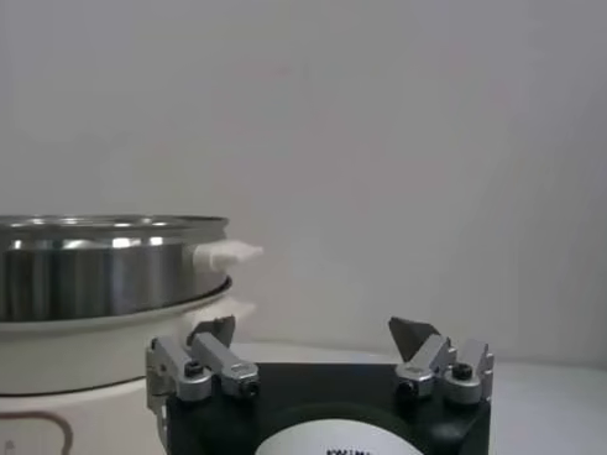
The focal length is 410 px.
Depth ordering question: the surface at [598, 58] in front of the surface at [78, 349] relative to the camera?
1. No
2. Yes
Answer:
1.
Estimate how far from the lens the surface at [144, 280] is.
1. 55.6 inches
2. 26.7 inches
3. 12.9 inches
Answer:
3.
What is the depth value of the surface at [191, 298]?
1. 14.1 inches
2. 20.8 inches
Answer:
1.
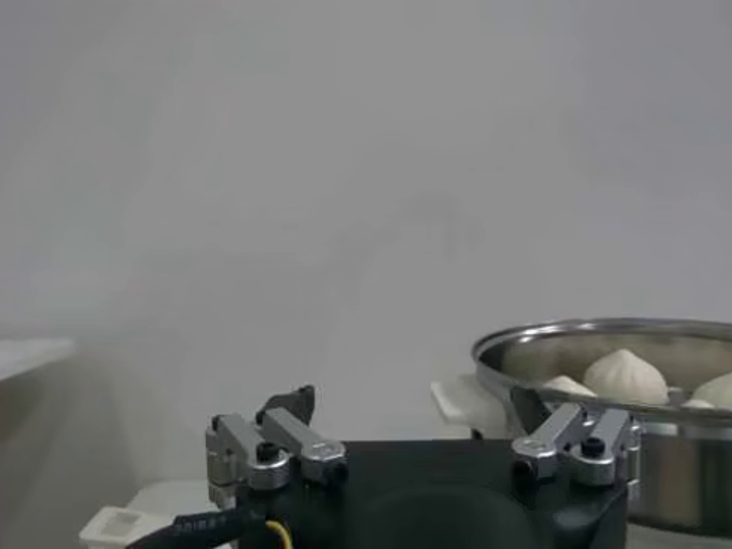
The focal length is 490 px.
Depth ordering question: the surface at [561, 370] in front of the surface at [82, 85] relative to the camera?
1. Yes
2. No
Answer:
1.
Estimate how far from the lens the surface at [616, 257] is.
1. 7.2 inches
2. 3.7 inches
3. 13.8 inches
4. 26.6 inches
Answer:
4.
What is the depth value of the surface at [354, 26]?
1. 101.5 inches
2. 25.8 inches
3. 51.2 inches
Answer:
2.
